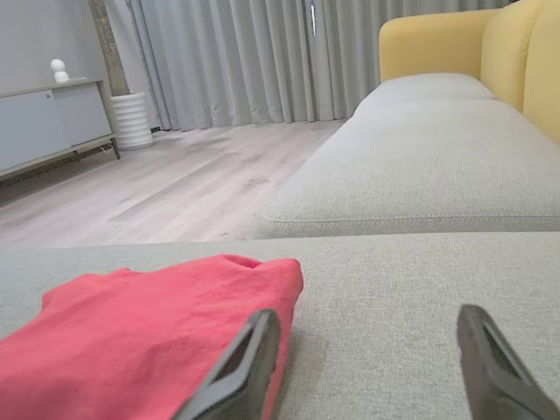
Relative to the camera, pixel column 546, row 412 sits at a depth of 6.5 cm.
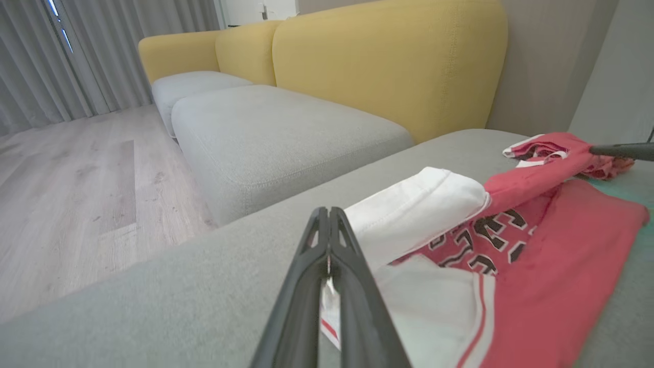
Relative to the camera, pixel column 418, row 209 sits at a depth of 14.2 cm.
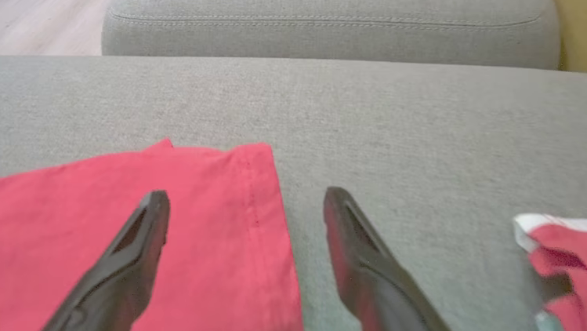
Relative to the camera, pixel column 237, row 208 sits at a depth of 16.7 cm.
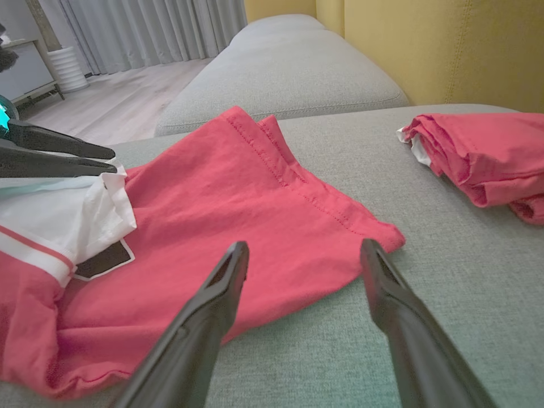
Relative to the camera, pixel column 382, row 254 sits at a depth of 9.3 cm.
